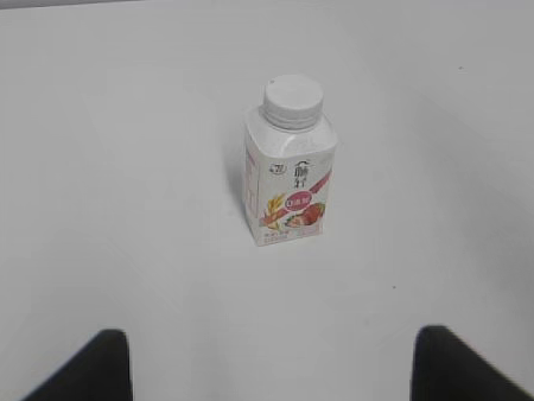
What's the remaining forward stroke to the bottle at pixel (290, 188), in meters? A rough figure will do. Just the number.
0.24

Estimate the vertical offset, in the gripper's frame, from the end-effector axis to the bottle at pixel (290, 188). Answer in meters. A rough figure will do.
down 0.05

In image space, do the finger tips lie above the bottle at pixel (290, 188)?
no

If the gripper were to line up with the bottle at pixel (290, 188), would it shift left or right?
right

